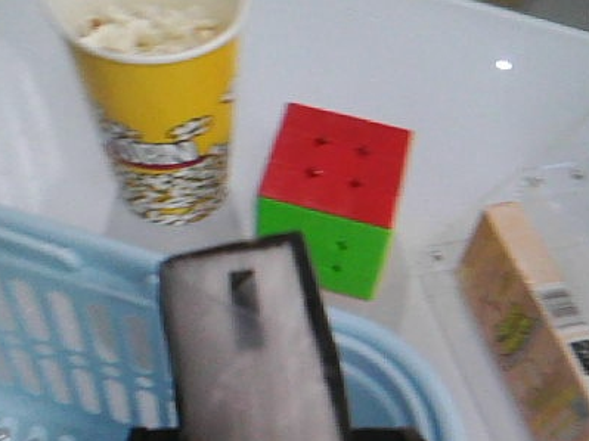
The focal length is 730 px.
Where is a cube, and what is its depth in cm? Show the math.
Location: (329, 196)
Edges: (259, 184), (394, 217)
Size in the image = √((394 − 259)² + (217 − 184)²) = 139 px
Real size ≈ 8.6 cm
Distance = focal length × real size ÷ size in the image = 730 × 8.6 ÷ 139 = 45.2 cm
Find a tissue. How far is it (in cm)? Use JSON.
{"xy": [257, 438], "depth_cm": 9.6}
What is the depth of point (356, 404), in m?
0.321
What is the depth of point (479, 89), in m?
0.648
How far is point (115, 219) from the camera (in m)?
0.549
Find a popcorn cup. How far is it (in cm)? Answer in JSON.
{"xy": [146, 84], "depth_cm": 40.5}
